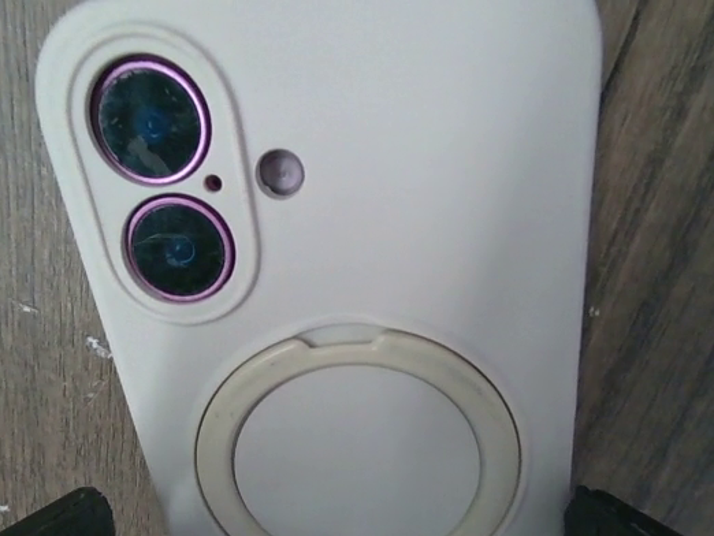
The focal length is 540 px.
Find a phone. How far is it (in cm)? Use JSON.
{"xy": [326, 198], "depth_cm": 7.6}
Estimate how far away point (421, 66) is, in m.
0.069
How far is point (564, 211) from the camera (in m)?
0.076
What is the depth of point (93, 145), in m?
0.073
